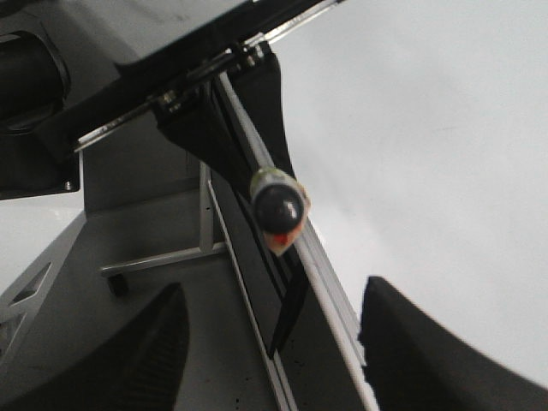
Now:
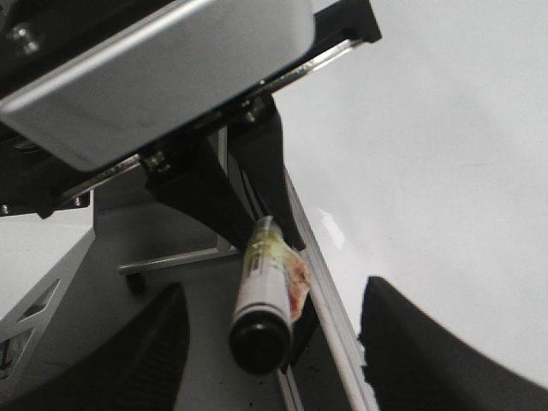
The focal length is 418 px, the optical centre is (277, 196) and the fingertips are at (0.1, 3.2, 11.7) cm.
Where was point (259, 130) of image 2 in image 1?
[260, 70]
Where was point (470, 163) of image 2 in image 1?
[441, 129]
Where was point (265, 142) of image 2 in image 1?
[266, 82]
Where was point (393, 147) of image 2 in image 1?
[371, 119]
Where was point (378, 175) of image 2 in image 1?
[358, 146]
